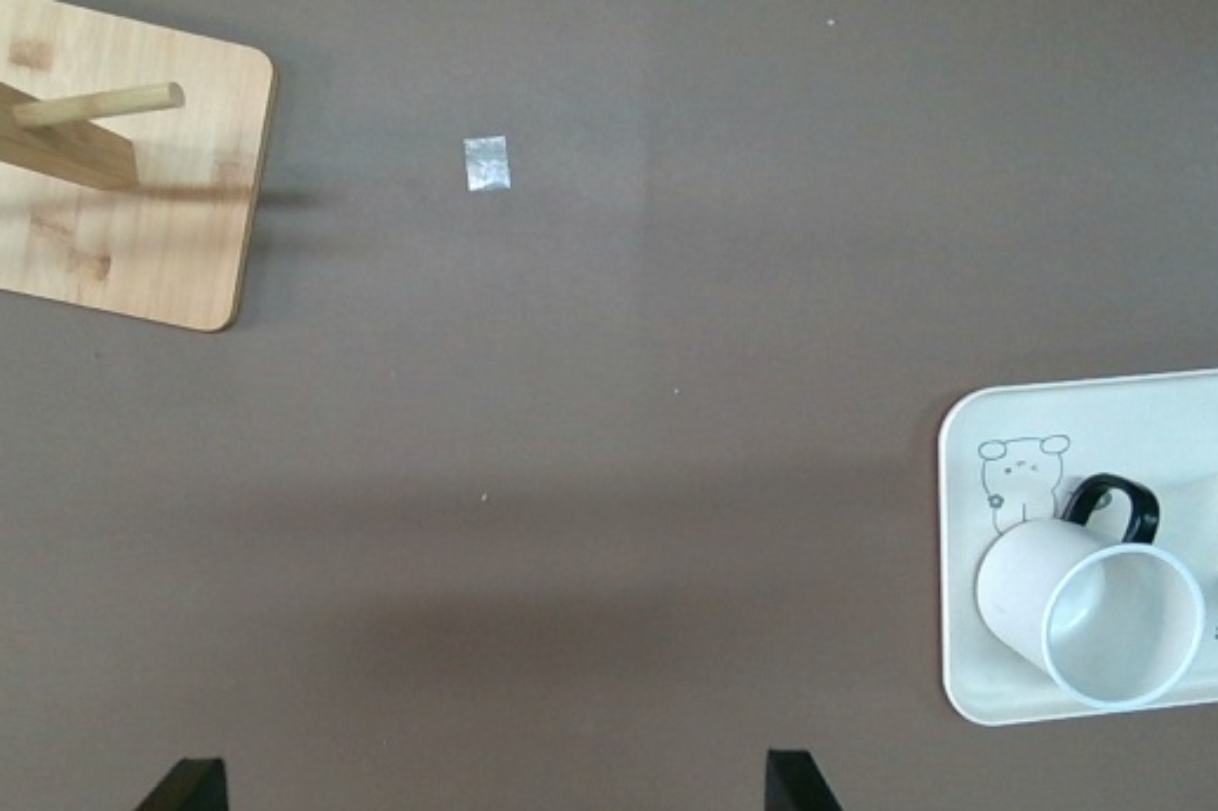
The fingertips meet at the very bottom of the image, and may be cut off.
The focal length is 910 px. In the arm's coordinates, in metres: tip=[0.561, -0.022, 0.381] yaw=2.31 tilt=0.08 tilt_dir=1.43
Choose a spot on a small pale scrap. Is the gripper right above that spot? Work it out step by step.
Small pale scrap: at (487, 163)
Going straight down, the gripper lands at: (510, 441)
Error right in the picture ≈ -0.008 m
Error up in the picture ≈ 0.160 m
Picture right, in the arm's axes = (cos(yaw), sin(yaw)) = (cos(2.31), sin(2.31)) = (-0.674, 0.739)
Picture up, in the arm's axes = (-sin(yaw), cos(yaw)) = (-0.739, -0.674)
Move = error right * picture right + error up * picture up = -0.008 * (-0.674, 0.739) + 0.160 * (-0.739, -0.674) = (-0.113, -0.114) m
Goal = tip + move = (0.561, -0.022) + (-0.113, -0.114) = (0.448, -0.136) m
Length of the move = sqrt((-0.113)^2 + (-0.114)^2) = 0.161 m
Lined up (within 0.02 m)? 0.161 >= 0.02, so no
